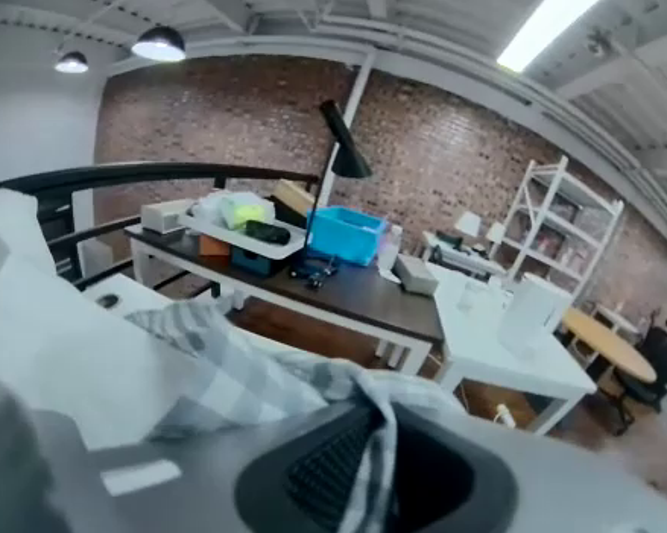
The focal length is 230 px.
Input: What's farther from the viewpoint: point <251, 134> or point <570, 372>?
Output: point <251, 134>
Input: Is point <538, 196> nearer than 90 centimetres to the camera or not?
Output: no
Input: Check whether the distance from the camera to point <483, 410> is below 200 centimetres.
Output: yes
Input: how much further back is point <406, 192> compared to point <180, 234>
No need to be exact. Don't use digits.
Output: one hundred sixty-eight centimetres
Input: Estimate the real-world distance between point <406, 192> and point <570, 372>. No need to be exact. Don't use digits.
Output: two hundred thirty-nine centimetres
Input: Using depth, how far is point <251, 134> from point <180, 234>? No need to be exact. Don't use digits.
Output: two hundred sixty-three centimetres
